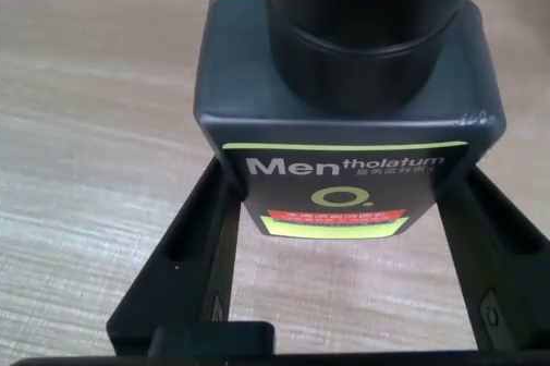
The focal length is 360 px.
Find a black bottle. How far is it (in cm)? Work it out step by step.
Location: (351, 116)
Edge pixels: (195, 106), (501, 106)
Size in the image = 501 − 195 = 306 px
Actual size ≈ 6.4 cm
Depth = focal length × actual size ÷ size in the image = 360 × 6.4 ÷ 306 = 7.5 cm
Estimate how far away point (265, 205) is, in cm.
11.2
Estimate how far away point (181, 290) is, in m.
0.074
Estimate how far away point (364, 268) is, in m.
0.206
